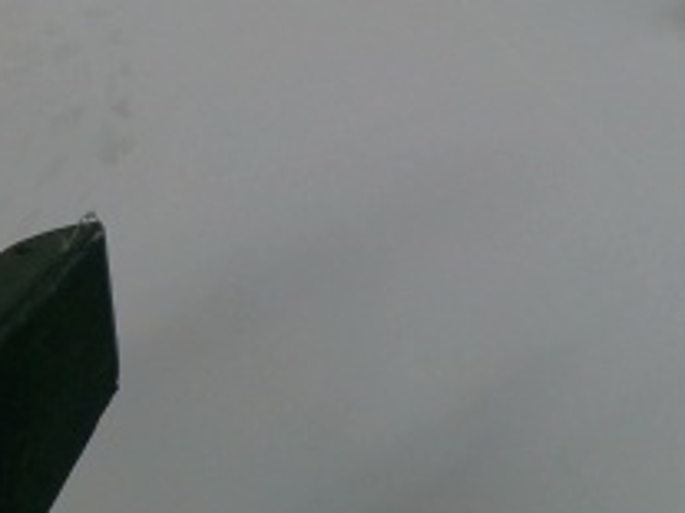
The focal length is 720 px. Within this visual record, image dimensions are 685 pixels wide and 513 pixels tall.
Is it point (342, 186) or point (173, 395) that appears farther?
point (342, 186)

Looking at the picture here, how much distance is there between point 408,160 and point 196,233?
6.8 centimetres

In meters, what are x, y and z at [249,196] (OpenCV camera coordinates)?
(-0.029, -0.019, 0.222)

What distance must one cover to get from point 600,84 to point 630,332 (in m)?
0.093

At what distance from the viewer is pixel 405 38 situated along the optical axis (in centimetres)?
25.9

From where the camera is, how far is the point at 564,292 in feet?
0.606

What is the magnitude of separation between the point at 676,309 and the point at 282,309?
0.100 m

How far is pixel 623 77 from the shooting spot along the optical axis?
0.229 meters

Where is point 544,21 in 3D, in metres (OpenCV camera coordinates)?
(0.073, -0.085, 0.253)

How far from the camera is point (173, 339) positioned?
0.639 feet

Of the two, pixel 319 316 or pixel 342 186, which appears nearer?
pixel 319 316

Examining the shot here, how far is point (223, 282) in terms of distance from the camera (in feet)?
0.668

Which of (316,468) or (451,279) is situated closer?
(316,468)

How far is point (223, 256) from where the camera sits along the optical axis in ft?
0.688

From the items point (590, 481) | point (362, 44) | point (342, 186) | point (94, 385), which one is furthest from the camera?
point (362, 44)

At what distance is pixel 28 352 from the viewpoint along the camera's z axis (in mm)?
74

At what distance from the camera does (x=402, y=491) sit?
16.1 cm

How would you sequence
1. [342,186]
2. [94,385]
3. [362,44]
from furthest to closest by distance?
1. [362,44]
2. [342,186]
3. [94,385]

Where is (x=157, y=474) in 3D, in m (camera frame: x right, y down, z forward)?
(-0.044, 0.051, 0.173)

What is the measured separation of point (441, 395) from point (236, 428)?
0.050 metres

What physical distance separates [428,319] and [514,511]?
51 mm

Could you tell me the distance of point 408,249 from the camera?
201 mm

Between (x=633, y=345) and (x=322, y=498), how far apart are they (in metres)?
0.082
